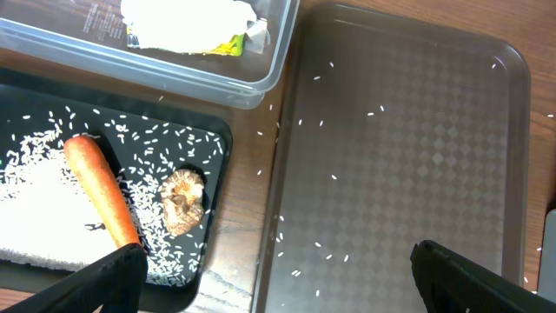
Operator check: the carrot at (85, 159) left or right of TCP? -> Left, I think.
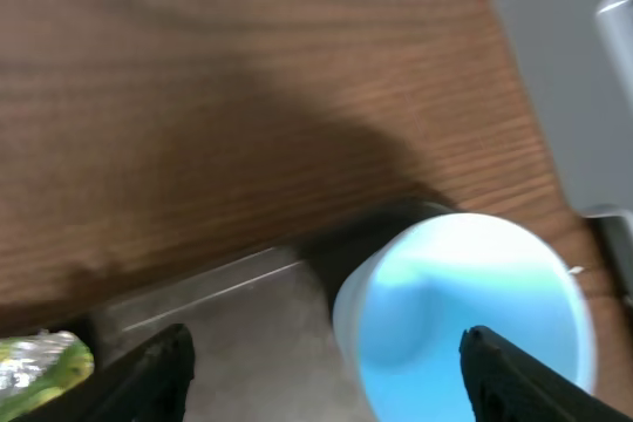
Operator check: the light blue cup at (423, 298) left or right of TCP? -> Right, I think.
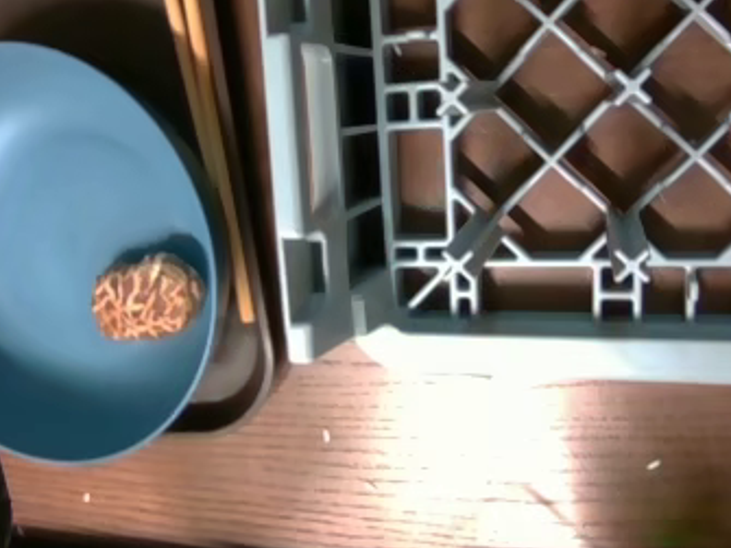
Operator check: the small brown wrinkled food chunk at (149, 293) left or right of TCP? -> Left, I think.
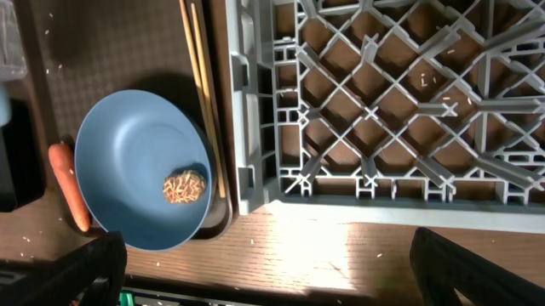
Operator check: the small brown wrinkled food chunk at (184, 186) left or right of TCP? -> Left, I think.
